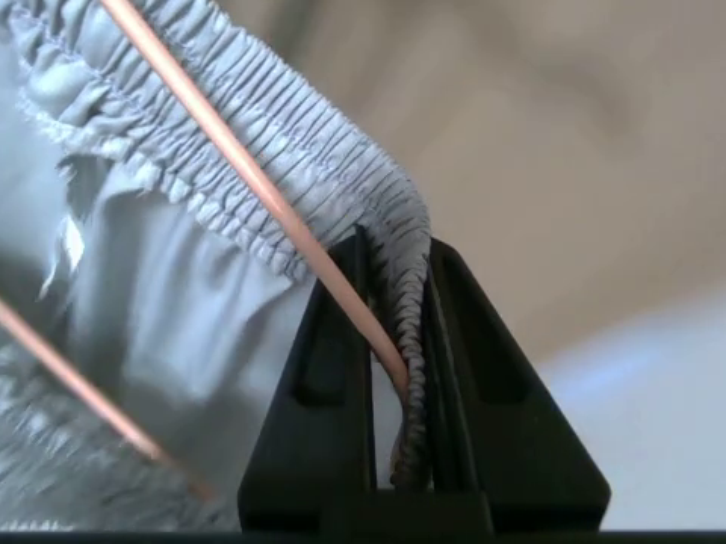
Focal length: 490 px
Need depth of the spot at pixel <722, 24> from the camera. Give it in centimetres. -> 53.8
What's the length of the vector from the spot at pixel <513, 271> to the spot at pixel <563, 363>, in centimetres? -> 20.9
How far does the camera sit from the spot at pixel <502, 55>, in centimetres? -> 58.7
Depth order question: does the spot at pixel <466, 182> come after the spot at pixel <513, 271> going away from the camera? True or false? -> False.
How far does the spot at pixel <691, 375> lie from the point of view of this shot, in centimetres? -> 77.6
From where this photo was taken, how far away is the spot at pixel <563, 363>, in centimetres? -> 95.7
